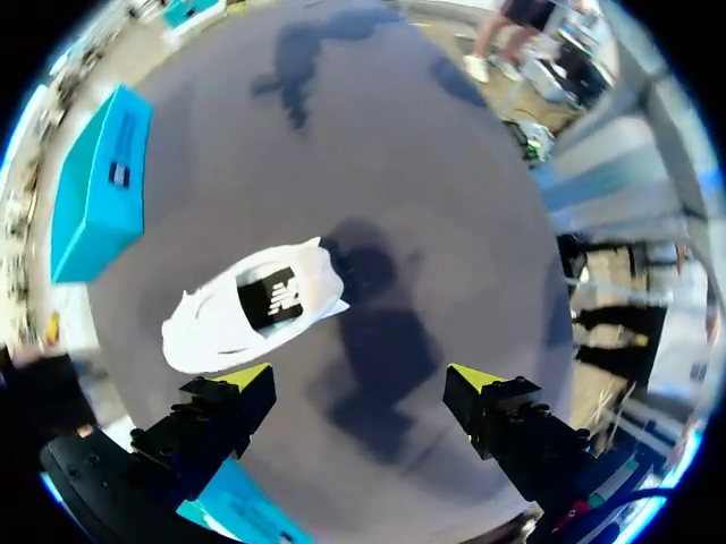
**Question:** What is the true 3D distance from the surface at (x=349, y=200) to the white shoe near (x=255, y=307)? Use inches. Number only.
**Answer:** 6.8

**Question:** What's the camera's distance to the white shoe near (x=255, y=307)? Use inches. Number only.
**Answer:** 9.9

**Question:** is the surface at (x=397, y=457) closer than 6.9 inches to the camera
True or false?
**Answer:** False

**Question:** depth of the surface at (x=413, y=303) relative to the surface at (x=292, y=254), how much more
Use inches. Number only.
**Answer:** 3.7

**Question:** For this image, determine the depth of the surface at (x=319, y=265). Use inches. Number only.
**Answer:** 7.6

**Question:** How far back from the lens is the surface at (x=349, y=200)? Use inches. Number only.
**Answer:** 11.6

**Question:** Compare the depth of the surface at (x=394, y=152) and the surface at (x=302, y=268); which is closer to the camera?
**Answer:** surface at (x=302, y=268)

